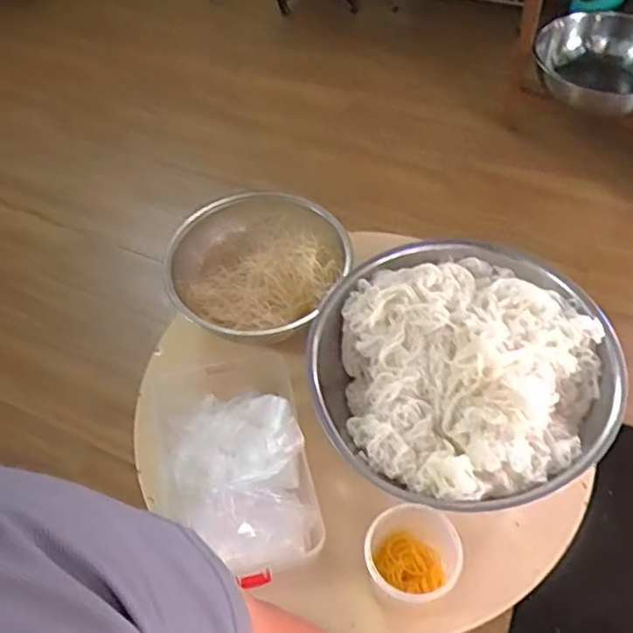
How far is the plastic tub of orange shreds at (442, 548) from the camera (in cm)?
66.0
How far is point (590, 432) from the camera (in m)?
0.741
